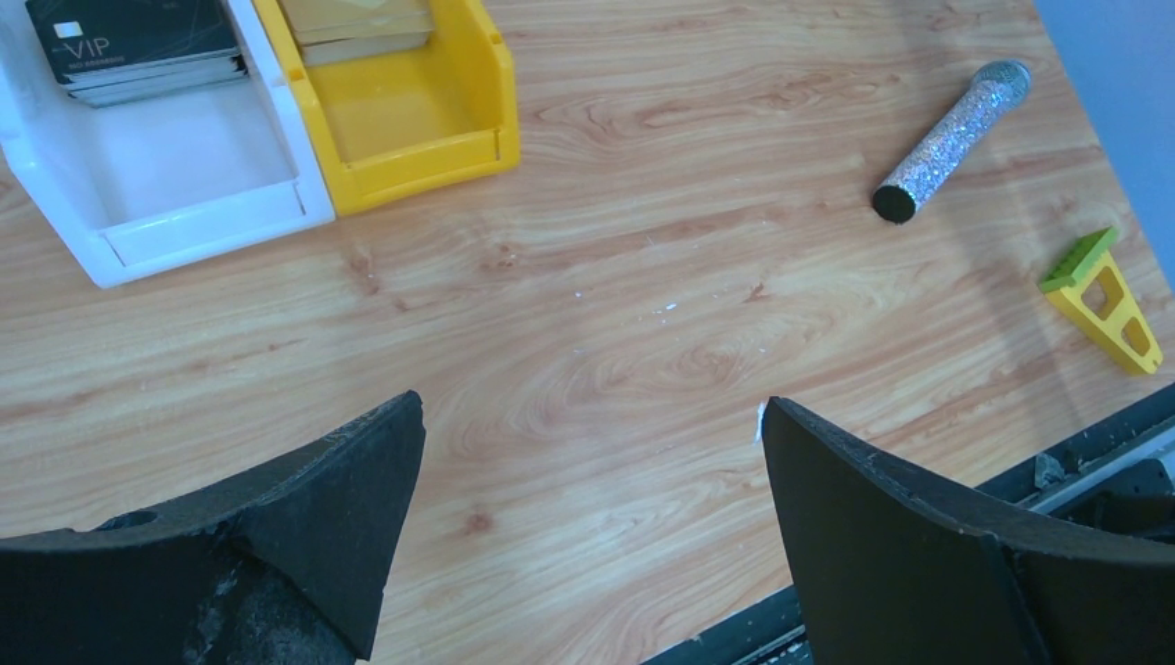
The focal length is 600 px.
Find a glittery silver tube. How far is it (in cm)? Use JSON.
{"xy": [1001, 82], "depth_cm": 55.6}
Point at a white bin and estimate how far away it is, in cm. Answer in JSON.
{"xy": [173, 179], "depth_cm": 34.7}
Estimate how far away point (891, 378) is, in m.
0.484
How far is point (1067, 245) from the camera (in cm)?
59.6
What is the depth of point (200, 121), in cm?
35.9
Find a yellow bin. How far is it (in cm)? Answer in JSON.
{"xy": [409, 111], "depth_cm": 40.6}
